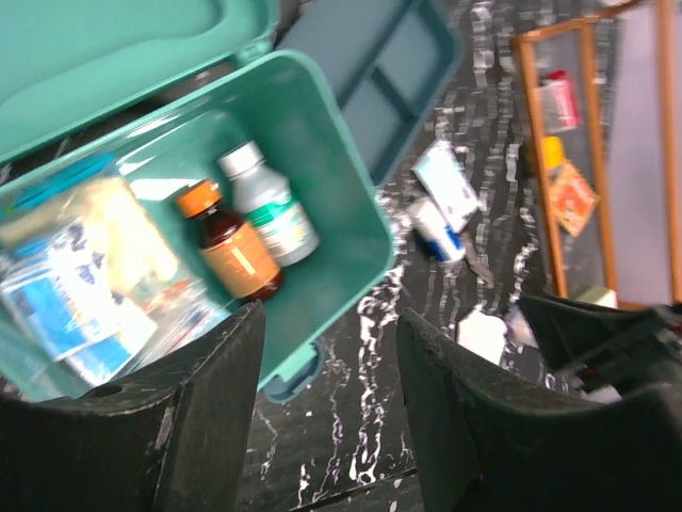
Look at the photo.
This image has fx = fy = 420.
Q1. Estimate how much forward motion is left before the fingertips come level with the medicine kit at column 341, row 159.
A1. 0.156 m.

